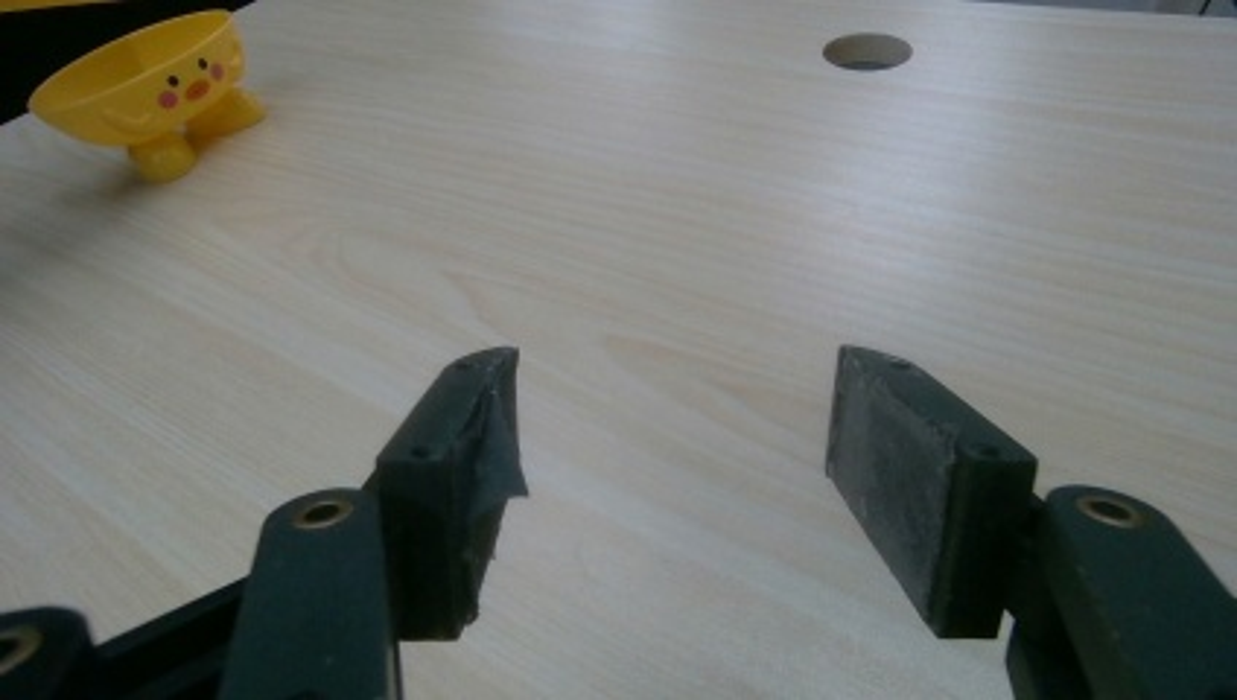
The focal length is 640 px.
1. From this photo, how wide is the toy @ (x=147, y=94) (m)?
~0.095 m.
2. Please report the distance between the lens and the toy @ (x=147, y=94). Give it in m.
~0.343 m.
